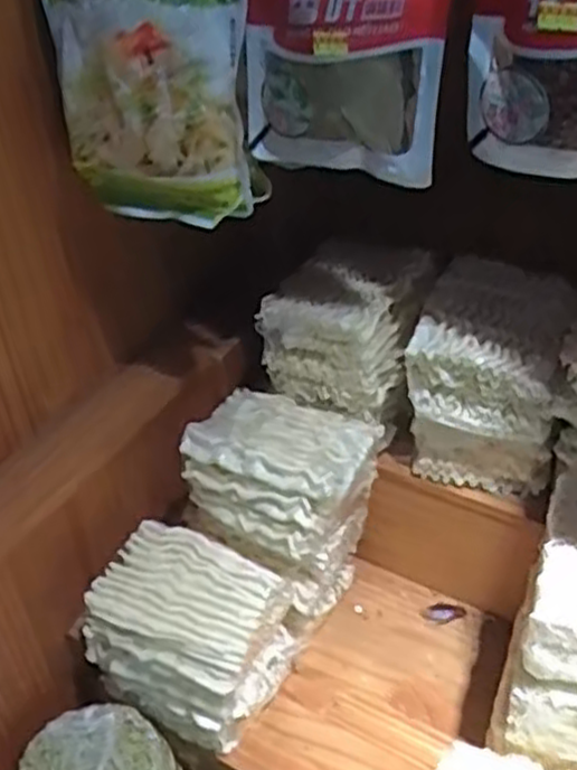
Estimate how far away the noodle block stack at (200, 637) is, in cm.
64.2
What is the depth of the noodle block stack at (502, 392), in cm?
65.1
